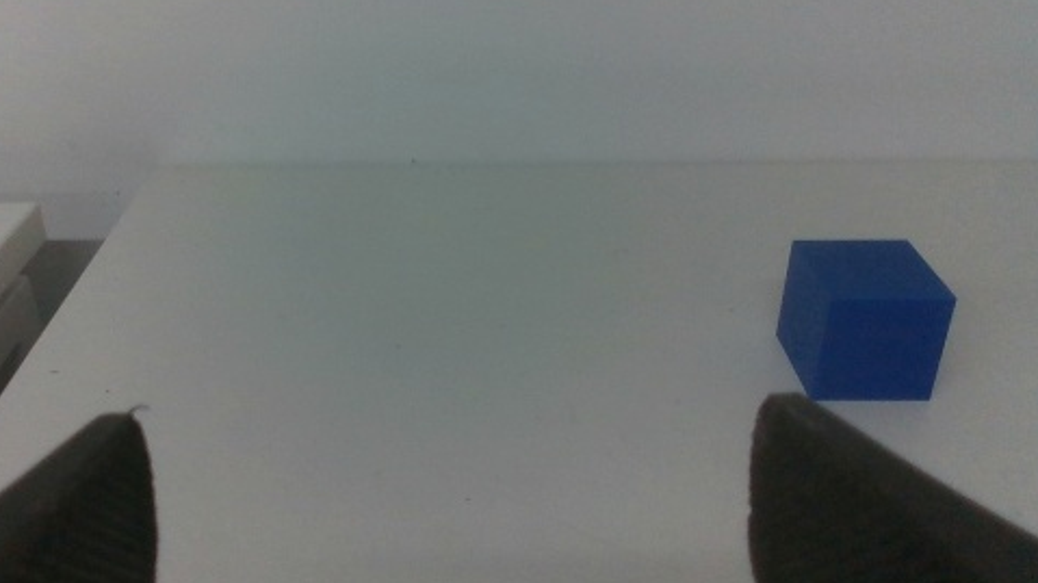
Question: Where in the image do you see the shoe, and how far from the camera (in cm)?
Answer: I can't answer that: there isn't a shoe in the photo.

Question: Point to the blue cube.
Answer: x=865, y=319

